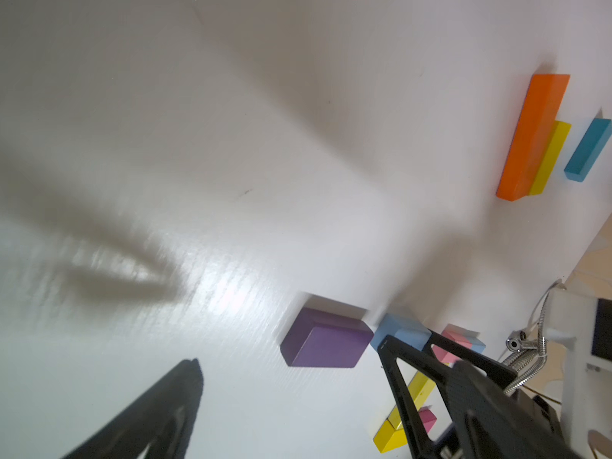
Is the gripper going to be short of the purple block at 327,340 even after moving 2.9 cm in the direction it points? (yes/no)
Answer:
yes
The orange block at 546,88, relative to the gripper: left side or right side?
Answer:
right
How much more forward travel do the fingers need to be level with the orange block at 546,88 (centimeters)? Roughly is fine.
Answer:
14 cm
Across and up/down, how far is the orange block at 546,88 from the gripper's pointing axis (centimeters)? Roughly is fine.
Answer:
right 16 cm, up 9 cm
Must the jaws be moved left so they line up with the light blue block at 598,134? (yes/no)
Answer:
no
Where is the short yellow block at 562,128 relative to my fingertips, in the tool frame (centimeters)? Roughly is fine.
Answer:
right 20 cm, up 6 cm, forward 17 cm
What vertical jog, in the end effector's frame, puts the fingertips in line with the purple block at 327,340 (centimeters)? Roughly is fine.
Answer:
down 4 cm
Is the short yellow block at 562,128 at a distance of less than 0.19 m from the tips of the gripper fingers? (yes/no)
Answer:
no
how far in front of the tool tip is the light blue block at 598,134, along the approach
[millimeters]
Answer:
229 mm
